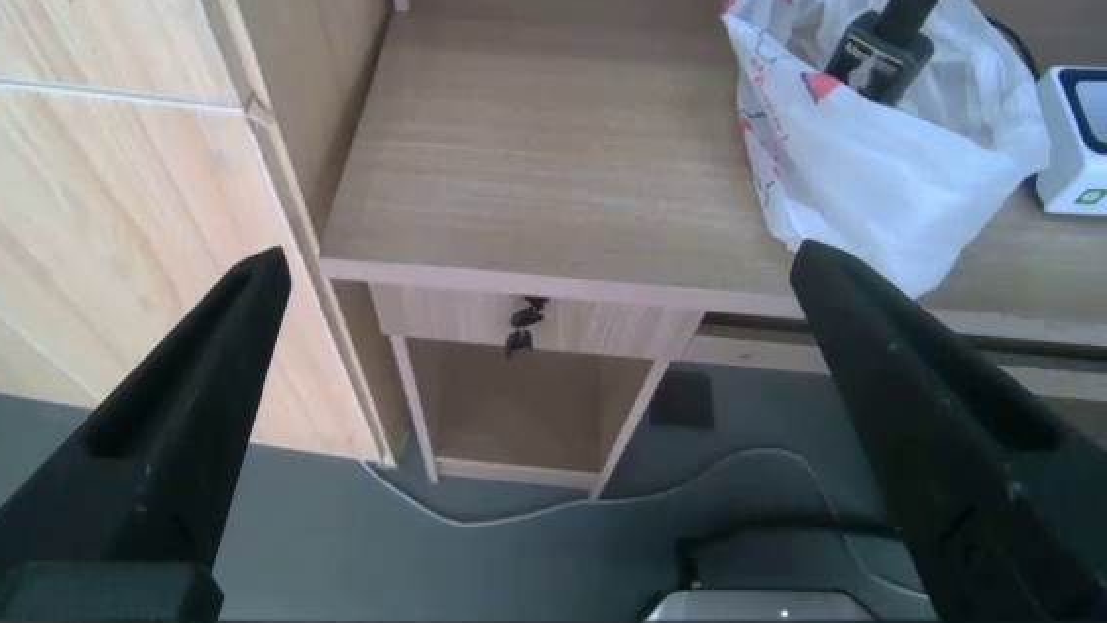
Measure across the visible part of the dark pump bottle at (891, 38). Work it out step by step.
Actual size ~ 6.2 cm
Edges: (858, 18), (927, 60)
Size in the image = sqrt((927 - 858)**2 + (60 - 18)**2) = 81 px
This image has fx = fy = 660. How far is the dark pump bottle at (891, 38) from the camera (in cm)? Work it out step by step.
Distance from the camera = focal length * actual size / size in the image = 660 * 6.2 / 81 = 50.5 cm
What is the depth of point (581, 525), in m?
1.096
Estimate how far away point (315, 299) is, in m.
0.655
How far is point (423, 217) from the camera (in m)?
0.538
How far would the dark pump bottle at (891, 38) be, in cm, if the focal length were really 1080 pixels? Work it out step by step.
Distance from the camera = focal length * actual size / size in the image = 1080 * 6.2 / 81 = 82.7 cm
